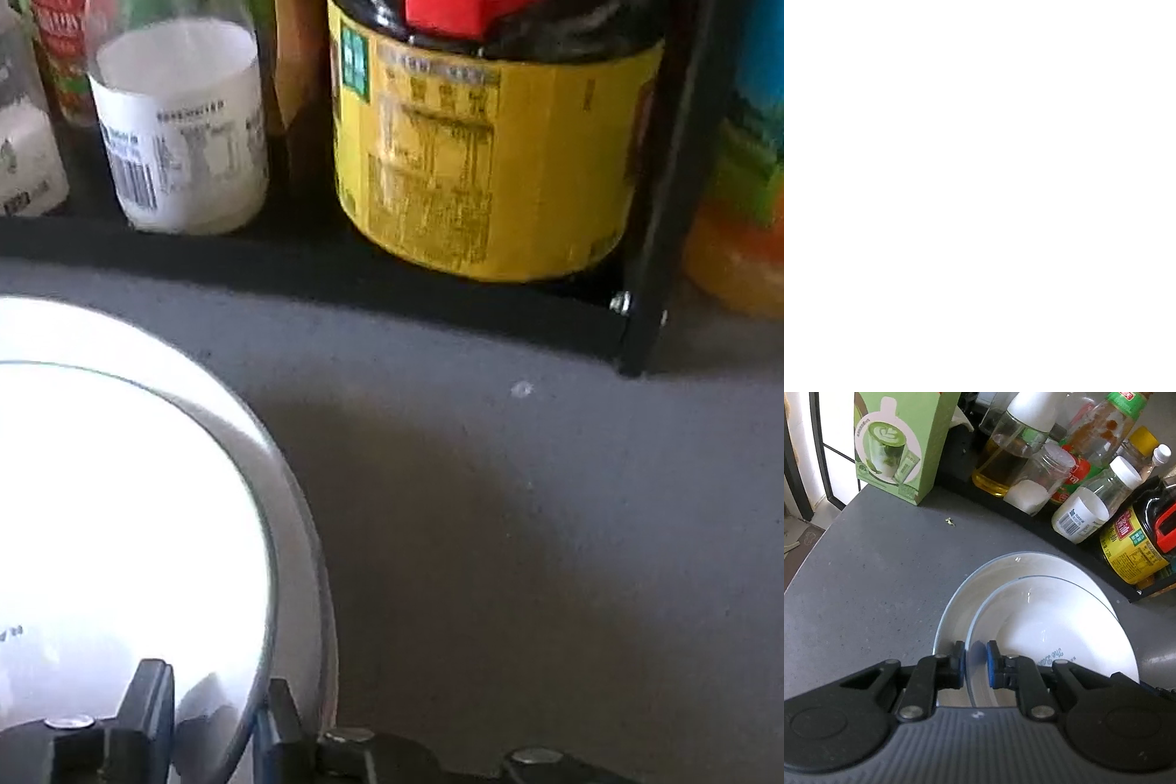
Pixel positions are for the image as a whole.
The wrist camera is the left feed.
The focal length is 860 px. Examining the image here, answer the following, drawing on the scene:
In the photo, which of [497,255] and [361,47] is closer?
[361,47]

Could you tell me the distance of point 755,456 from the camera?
26.6 centimetres

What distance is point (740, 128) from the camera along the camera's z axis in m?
0.251

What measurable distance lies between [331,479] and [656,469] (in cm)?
10.1

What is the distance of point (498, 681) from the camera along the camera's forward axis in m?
0.217

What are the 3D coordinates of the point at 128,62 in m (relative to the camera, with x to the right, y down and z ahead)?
(-0.081, -0.109, 0.259)

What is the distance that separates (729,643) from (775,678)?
17 mm

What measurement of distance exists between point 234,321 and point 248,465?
121 mm

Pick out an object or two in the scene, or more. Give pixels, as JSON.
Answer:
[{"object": "larger bowl", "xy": [294, 553]}]

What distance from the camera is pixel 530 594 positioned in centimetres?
23.3

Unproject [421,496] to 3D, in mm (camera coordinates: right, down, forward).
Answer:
(9, 30, 251)

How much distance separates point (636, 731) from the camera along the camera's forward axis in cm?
21.0

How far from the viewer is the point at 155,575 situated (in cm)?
17.0

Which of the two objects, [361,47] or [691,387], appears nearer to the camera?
[361,47]

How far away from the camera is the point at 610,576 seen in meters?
0.238

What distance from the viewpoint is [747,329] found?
30.0 cm

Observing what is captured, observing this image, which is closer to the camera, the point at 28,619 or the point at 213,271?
the point at 28,619

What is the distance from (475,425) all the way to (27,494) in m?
0.137
